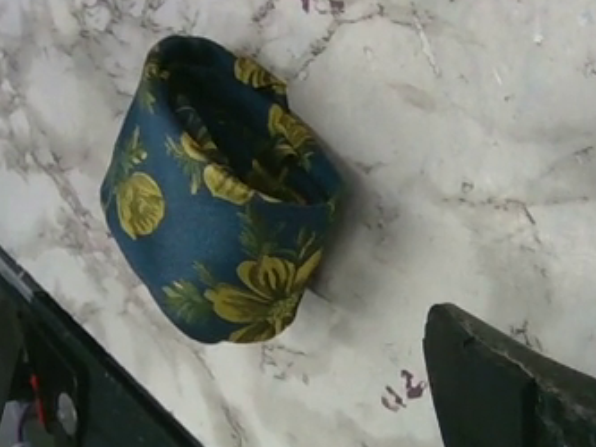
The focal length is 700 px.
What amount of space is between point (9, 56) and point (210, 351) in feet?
0.994

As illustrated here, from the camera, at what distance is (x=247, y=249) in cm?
20.5

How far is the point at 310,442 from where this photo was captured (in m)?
0.271

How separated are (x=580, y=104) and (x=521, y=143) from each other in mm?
19

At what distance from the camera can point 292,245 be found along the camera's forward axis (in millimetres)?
206

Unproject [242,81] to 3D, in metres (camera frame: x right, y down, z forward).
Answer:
(-0.021, -0.053, 0.262)

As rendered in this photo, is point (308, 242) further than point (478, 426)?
Yes

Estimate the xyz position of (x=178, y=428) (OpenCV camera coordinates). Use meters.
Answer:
(-0.064, 0.109, 0.367)

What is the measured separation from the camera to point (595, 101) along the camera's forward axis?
0.563 ft

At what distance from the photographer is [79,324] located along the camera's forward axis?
44.7 cm

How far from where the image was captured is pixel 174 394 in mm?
353

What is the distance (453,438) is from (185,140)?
0.385ft

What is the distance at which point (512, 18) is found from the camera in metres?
0.186

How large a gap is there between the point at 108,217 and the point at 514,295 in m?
0.140

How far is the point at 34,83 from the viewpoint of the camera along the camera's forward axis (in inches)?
18.07

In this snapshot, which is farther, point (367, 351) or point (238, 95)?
point (238, 95)

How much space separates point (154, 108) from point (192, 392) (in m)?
0.170

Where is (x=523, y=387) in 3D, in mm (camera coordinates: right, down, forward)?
(31, 23, 99)

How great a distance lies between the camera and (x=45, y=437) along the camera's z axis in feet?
1.719

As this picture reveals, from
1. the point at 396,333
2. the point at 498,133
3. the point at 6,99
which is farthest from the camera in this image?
the point at 6,99

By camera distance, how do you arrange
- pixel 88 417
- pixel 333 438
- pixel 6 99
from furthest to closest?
1. pixel 6 99
2. pixel 88 417
3. pixel 333 438

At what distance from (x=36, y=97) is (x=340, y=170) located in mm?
299

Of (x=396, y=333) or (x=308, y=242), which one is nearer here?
(x=308, y=242)
